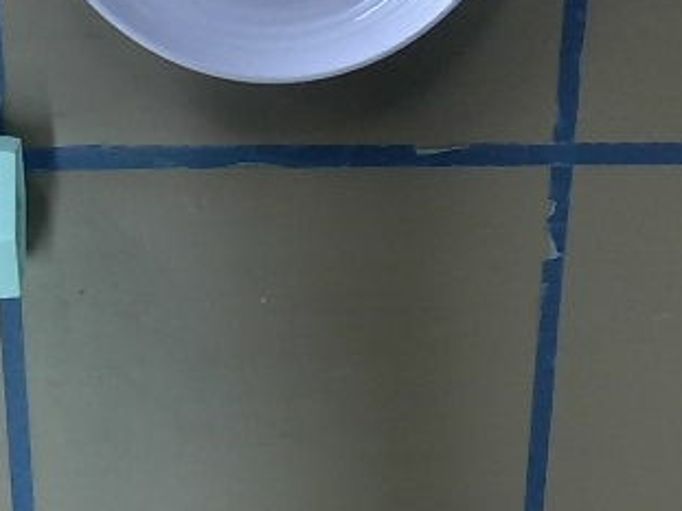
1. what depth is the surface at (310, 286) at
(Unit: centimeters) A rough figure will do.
46 centimeters
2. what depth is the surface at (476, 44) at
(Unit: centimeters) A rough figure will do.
45 centimeters
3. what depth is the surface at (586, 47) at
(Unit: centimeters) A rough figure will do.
46 centimeters
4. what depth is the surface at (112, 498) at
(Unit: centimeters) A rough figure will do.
46 centimeters
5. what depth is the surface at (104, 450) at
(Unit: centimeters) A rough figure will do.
45 centimeters
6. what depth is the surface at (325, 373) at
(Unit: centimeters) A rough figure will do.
46 centimeters
